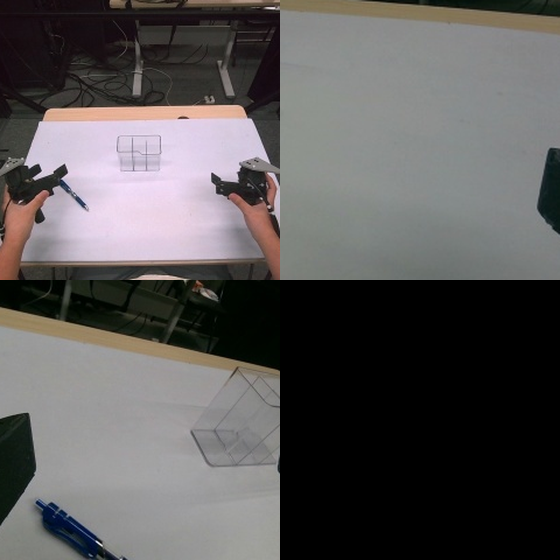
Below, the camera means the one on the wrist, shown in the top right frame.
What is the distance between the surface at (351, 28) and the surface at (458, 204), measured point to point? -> The distance from the surface at (351, 28) to the surface at (458, 204) is 26.3 cm.
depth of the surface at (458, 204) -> In camera coordinates, the surface at (458, 204) has a depth of 20.0 cm.
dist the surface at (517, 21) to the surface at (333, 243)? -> Going straight from the surface at (517, 21) to the surface at (333, 243) covers 37.5 cm.
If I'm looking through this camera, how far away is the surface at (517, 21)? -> Measured from the camera, the surface at (517, 21) is 41.9 cm away.
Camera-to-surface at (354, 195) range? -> The surface at (354, 195) is at a depth of 19.7 cm.
